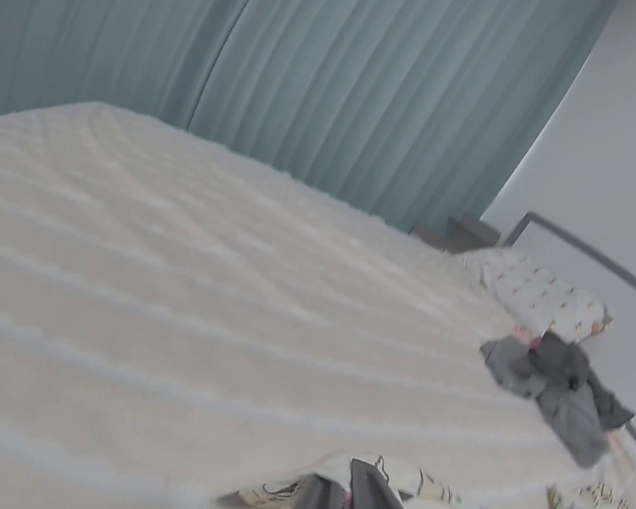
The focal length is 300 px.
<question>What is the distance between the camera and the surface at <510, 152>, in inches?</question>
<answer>62.9 in or so.</answer>
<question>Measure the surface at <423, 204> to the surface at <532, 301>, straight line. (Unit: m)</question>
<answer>Roughly 0.890 m in a straight line.</answer>
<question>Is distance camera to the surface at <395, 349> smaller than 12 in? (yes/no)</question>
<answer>no</answer>
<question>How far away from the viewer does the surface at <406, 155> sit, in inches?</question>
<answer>Roughly 58.2 in from the viewpoint.</answer>
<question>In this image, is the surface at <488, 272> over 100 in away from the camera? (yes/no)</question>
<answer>no</answer>
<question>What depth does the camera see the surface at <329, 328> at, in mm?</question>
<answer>Somewhere near 361 mm.</answer>
